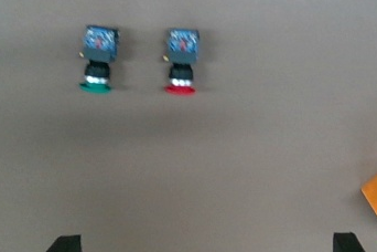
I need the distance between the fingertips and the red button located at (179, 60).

Approx. 0.353m

